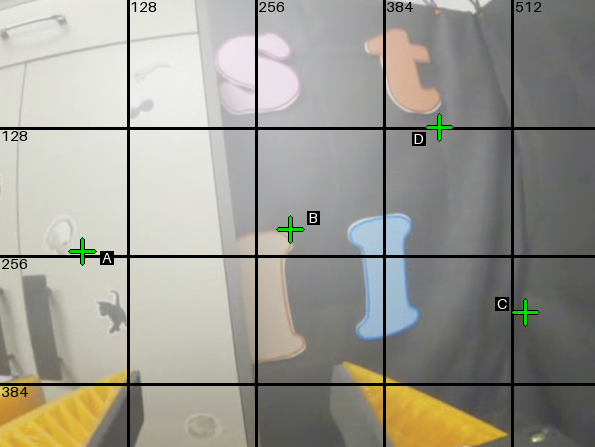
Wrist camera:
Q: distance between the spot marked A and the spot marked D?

My estimate is 88 centimetres.

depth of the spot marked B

83 centimetres from the camera.

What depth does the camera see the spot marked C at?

It's about 92 centimetres away.

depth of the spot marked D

Estimated at 94 centimetres.

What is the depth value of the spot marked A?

42 centimetres.

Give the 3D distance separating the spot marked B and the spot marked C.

71 centimetres

